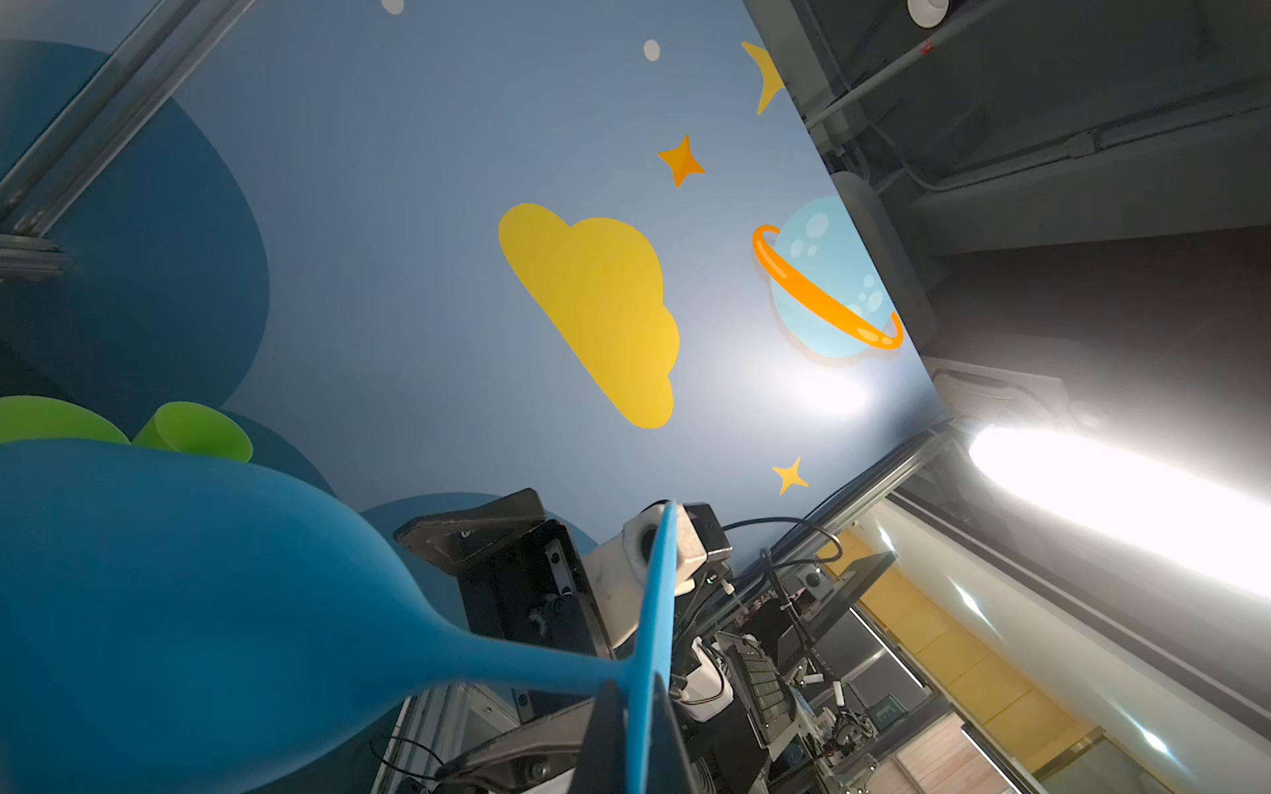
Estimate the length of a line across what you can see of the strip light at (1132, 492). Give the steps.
Real span ≈ 8.9 cm
Edges: (1114, 539), (1145, 460)
Span in pixels = sqrt((1145 - 1114)^2 + (539 - 460)^2) = 85 px
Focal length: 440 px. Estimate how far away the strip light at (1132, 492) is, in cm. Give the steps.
Distance from the camera = focal length * real span / span in pixels = 440 * 8.9 / 85 = 46.1 cm
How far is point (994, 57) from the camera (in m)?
2.17
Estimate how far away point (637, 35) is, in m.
0.56
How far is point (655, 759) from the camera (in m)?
0.07
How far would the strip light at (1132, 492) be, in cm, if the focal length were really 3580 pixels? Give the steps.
Distance from the camera = focal length * real span / span in pixels = 3580 * 8.9 / 85 = 374.8 cm
